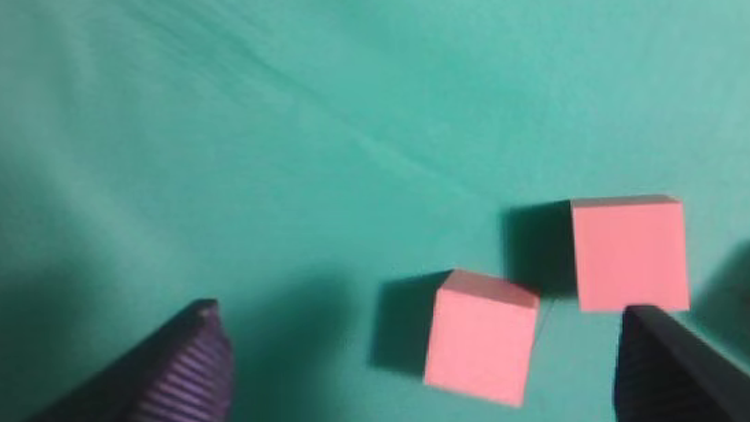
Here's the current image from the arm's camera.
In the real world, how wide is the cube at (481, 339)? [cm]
about 2.9 centimeters
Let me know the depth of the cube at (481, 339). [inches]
about 7.8 inches
